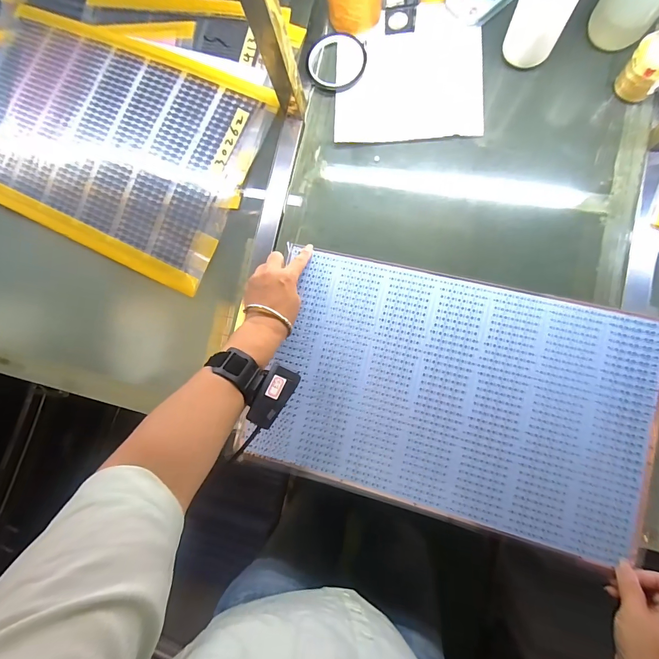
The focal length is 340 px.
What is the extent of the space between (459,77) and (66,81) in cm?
63.9

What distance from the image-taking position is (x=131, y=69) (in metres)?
0.555

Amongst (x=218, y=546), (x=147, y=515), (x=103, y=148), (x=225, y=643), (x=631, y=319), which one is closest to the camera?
(x=225, y=643)

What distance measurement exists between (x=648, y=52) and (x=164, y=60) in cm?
67.0

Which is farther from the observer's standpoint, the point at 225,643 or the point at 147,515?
the point at 147,515

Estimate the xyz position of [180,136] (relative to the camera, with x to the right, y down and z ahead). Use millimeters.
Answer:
(-233, -302, 532)

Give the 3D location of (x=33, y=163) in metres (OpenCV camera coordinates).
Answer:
(-0.498, -0.279, 0.573)

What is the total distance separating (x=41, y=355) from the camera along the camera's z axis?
56.4cm

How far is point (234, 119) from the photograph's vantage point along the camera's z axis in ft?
1.716

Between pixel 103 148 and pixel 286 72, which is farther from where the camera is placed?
pixel 103 148

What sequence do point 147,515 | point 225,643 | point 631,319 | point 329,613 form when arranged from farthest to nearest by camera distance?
point 631,319
point 329,613
point 147,515
point 225,643

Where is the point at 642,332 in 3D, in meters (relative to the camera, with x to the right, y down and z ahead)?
(0.392, 0.004, 0.426)

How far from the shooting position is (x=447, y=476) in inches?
17.56

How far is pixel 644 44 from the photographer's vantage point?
1.336 feet

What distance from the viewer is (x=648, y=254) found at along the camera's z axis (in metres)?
0.438

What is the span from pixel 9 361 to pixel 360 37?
753 millimetres

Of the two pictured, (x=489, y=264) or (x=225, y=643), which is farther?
(x=489, y=264)

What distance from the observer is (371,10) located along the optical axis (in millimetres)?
499

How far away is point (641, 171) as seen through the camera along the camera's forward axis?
1.455 ft

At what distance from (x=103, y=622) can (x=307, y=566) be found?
1.595 ft

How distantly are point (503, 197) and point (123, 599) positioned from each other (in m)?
0.562

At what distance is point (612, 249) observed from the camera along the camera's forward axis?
1.458 feet

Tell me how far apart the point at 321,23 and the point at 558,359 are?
0.608 metres
